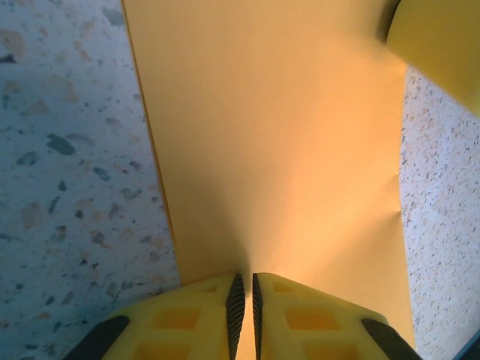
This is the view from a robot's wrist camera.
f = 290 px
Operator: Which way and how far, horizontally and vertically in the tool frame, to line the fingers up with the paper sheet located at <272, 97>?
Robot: right 0.7 centimetres; up 5.6 centimetres
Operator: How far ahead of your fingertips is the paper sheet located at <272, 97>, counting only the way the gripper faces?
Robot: about 1.4 centimetres
